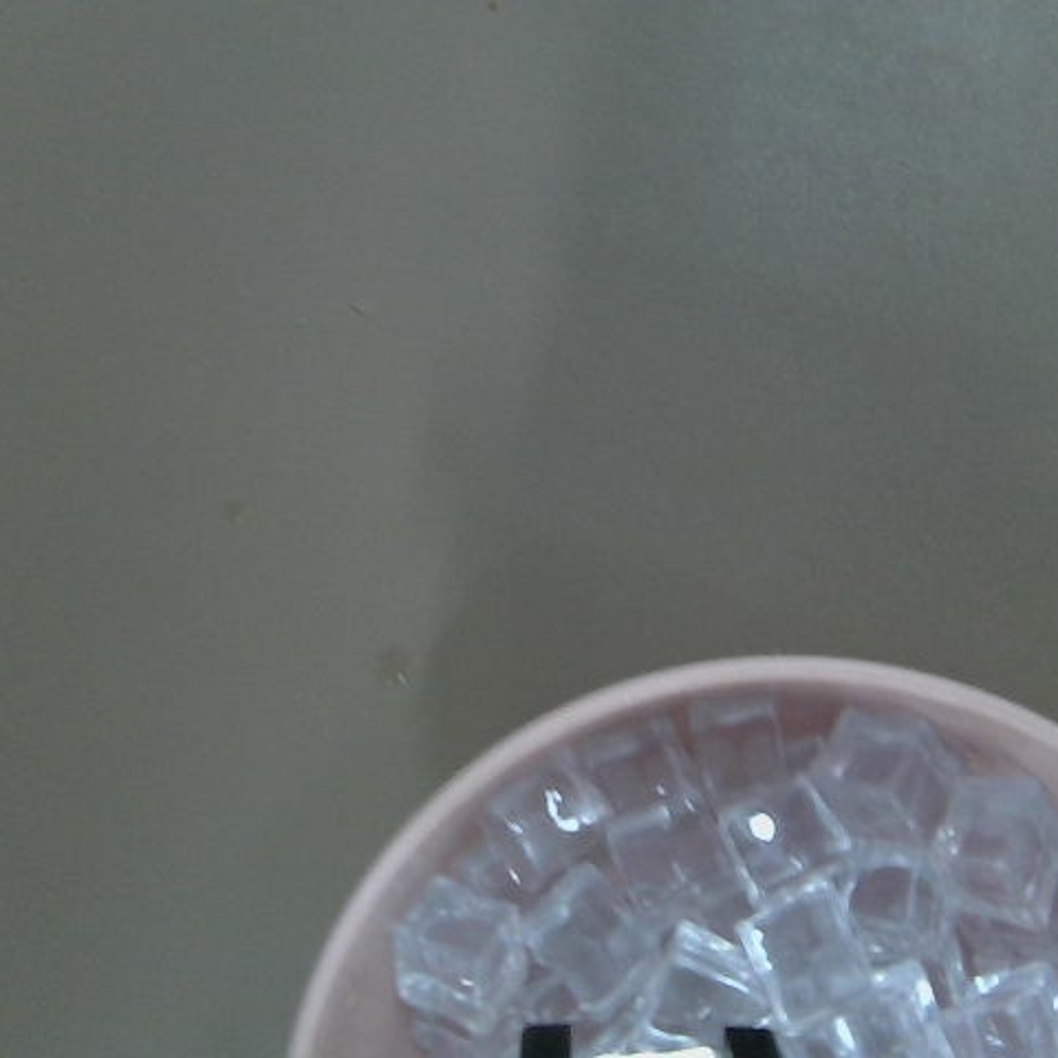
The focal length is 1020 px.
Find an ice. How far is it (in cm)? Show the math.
Position in the image: (461, 959)
Opposite edges: (400, 924), (520, 984)
Size in pixels = √((520 − 400)² + (984 − 924)²) = 134 px
Actual size ≈ 3.1 cm
Depth = focal length × actual size / size in pixels = 1020 × 3.1 / 134 = 23.6 cm
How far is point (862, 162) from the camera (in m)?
0.291
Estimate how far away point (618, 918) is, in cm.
23.2
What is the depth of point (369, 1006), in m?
0.229
